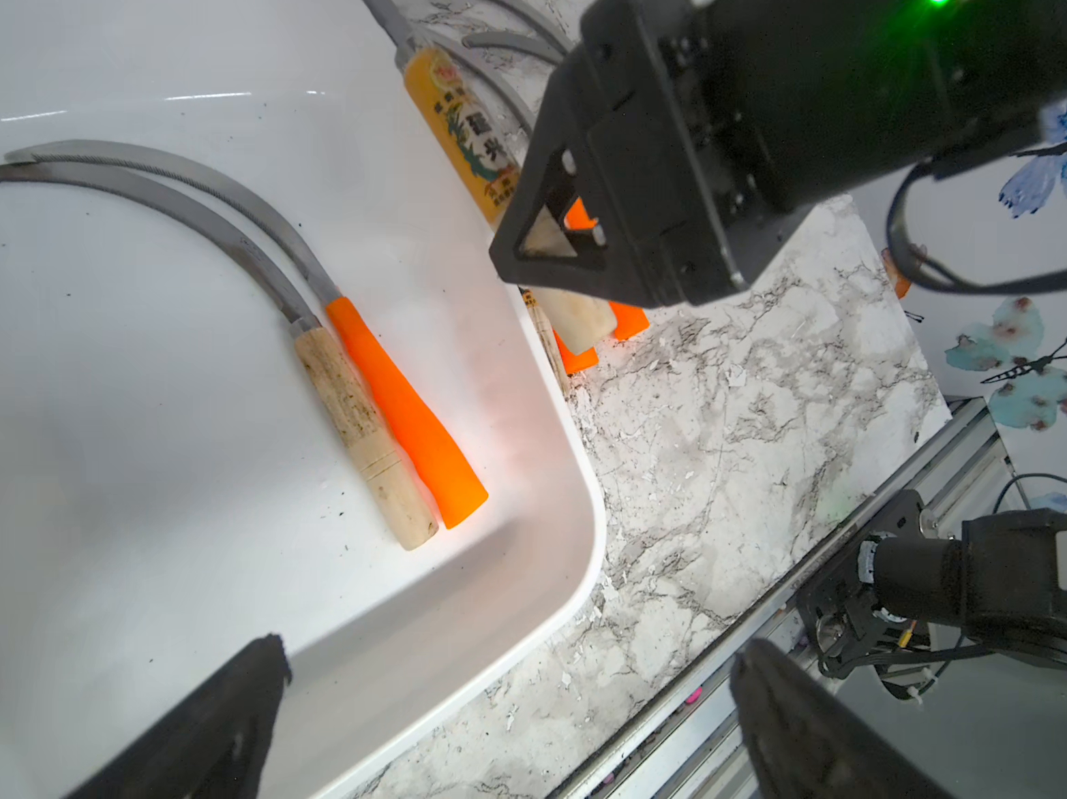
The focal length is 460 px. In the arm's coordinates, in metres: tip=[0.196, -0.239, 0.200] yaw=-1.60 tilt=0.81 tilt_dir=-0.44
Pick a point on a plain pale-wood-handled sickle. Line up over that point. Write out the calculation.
Plain pale-wood-handled sickle: pixel (361, 433)
Spot straight below the gripper: (372, 574)
Offset right in the picture ≈ -0.014 m
Offset up in the picture ≈ 0.072 m
Picture right, in the arm's axes = (cos(yaw), sin(yaw)) = (cos(-1.60), sin(-1.60)) = (-0.029, -1.000)
Picture up, in the arm's axes = (-sin(yaw), cos(yaw)) = (1.000, -0.029)
Move = offset right · picture right + offset up · picture up = -0.014 · (-0.029, -1.000) + 0.072 · (1.000, -0.029) = (0.072, 0.012) m
New position = tip + move = (0.196, -0.239) + (0.072, 0.012) = (0.268, -0.227) m
Length of the move = √(0.072² + 0.012²) = 0.073 m
Lined up already (within 0.02 m)? 0.073 ≥ 0.02, so no
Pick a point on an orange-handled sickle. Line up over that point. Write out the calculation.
Orange-handled sickle: pixel (409, 412)
Spot straight below the gripper: (372, 574)
Offset right in the picture ≈ 0.013 m
Offset up in the picture ≈ 0.087 m
Picture right, in the arm's axes = (cos(yaw), sin(yaw)) = (cos(-1.60), sin(-1.60)) = (-0.029, -1.000)
Picture up, in the arm's axes = (-sin(yaw), cos(yaw)) = (1.000, -0.029)
Move = offset right · picture right + offset up · picture up = 0.013 · (-0.029, -1.000) + 0.087 · (1.000, -0.029) = (0.087, -0.016) m
New position = tip + move = (0.196, -0.239) + (0.087, -0.016) = (0.283, -0.255) m
Length of the move = √(0.087² + (-0.016)²) = 0.088 m
Lined up already (within 0.02 m)? 0.088 ≥ 0.02, so no
